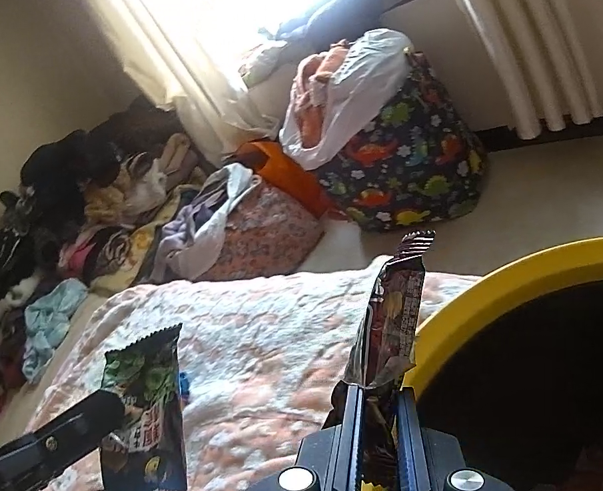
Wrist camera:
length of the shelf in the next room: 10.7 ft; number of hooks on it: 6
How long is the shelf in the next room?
The shelf in the next room is 10.7 ft long.
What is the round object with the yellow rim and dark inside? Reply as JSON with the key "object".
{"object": "round open container"}
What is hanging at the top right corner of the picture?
A pale curtain
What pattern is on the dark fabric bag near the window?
It has a pattern of colourful dinosaurs and small white flowers.
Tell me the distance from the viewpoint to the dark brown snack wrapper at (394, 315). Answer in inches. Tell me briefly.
4.8 inches, roughly.
